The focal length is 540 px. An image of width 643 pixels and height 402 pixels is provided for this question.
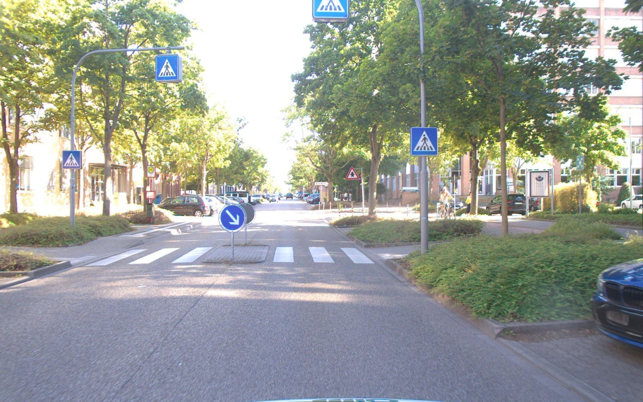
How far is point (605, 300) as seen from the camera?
5.35m

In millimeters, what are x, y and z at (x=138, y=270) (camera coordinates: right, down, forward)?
(-4085, 1509, 11742)

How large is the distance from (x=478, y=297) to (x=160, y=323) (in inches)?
159

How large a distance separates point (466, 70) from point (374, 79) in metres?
6.48

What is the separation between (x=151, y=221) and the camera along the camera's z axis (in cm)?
2871

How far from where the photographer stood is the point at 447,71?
13.2 meters

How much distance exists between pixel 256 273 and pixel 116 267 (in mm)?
3628

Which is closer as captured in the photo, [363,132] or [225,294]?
[225,294]

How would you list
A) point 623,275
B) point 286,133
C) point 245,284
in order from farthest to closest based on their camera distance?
point 286,133 > point 245,284 > point 623,275

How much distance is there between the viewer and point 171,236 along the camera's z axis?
23.3 m

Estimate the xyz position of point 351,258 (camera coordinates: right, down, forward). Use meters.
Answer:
(0.64, 1.51, 14.04)

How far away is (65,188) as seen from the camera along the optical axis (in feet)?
139

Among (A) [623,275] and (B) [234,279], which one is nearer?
(A) [623,275]

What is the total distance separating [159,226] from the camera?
26.5 metres

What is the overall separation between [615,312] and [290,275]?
6.83 m

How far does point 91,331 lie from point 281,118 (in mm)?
58056

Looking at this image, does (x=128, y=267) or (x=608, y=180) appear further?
(x=608, y=180)

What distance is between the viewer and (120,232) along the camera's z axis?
21.6 meters

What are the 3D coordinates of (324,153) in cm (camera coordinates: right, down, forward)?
(-32, -459, 5930)

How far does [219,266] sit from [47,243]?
7761 mm

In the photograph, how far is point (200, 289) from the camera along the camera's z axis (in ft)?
29.5

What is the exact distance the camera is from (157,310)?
7.47m

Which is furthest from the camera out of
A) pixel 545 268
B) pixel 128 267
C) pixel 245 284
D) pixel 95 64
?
pixel 95 64
